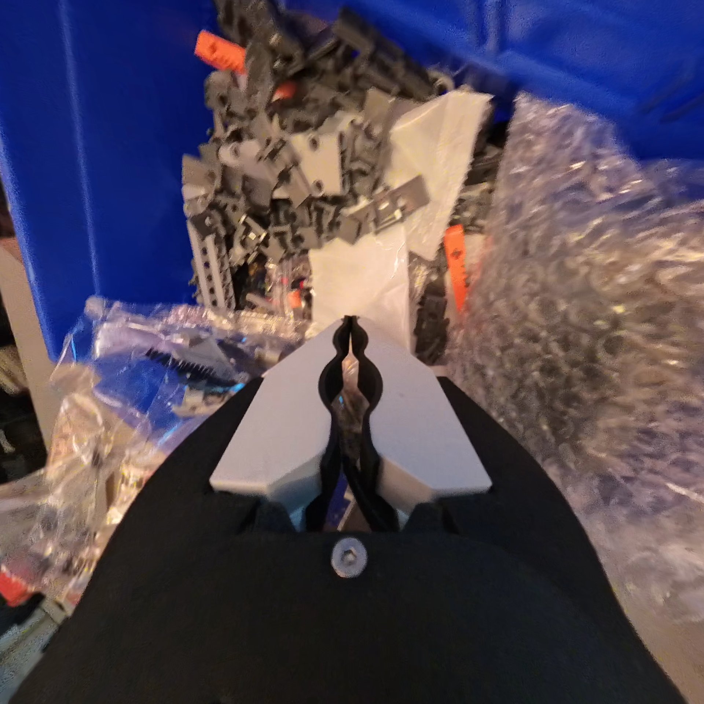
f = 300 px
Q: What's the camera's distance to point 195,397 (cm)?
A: I'd estimate 14.7cm.
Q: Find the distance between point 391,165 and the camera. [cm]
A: Roughly 12.2cm.
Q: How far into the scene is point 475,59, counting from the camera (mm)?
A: Depth: 90mm.
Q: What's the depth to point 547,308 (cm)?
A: 8.8cm, roughly.
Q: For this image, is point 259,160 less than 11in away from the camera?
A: Yes.
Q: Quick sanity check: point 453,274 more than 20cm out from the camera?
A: No.
